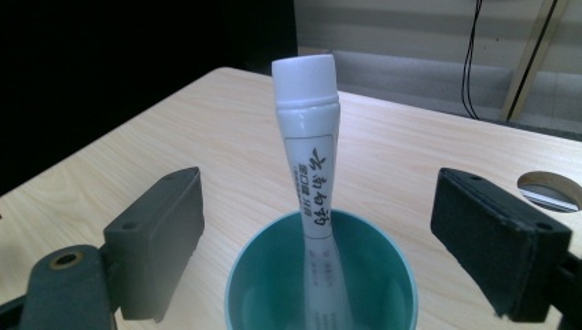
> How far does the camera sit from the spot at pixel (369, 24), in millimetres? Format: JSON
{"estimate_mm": 1360}
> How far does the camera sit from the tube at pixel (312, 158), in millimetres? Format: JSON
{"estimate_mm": 119}
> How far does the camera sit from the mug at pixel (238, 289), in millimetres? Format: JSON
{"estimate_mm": 149}
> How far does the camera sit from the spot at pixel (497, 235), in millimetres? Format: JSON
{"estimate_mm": 70}
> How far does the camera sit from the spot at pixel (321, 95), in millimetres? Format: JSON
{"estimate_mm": 116}
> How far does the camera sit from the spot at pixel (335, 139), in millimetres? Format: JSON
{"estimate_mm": 124}
